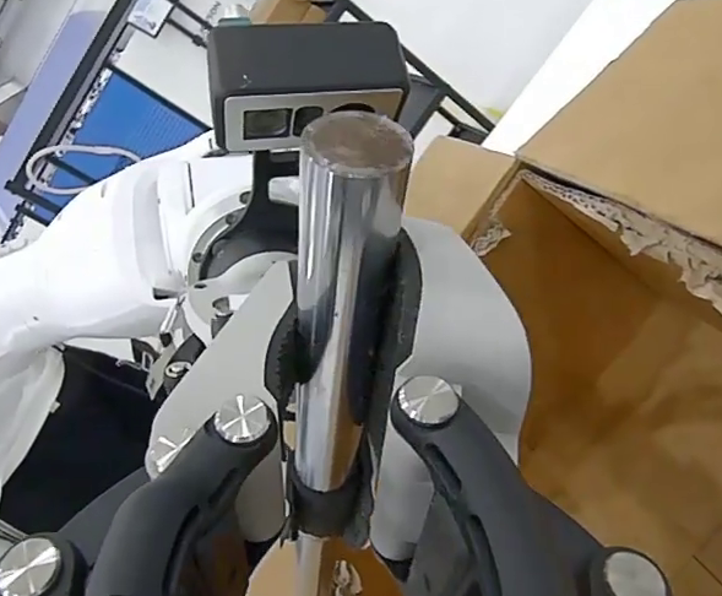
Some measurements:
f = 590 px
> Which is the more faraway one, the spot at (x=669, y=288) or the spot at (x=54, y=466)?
spot at (x=54, y=466)
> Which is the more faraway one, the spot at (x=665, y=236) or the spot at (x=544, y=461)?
spot at (x=544, y=461)
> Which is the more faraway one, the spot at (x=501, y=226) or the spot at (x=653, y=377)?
spot at (x=653, y=377)
